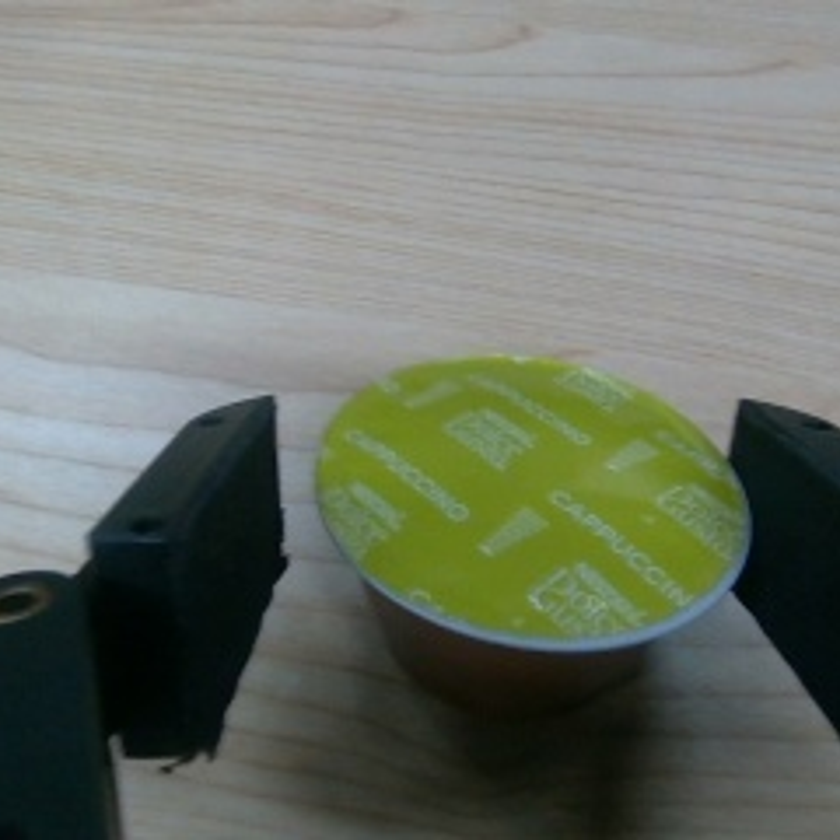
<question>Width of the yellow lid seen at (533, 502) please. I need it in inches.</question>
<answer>1.8 inches</answer>
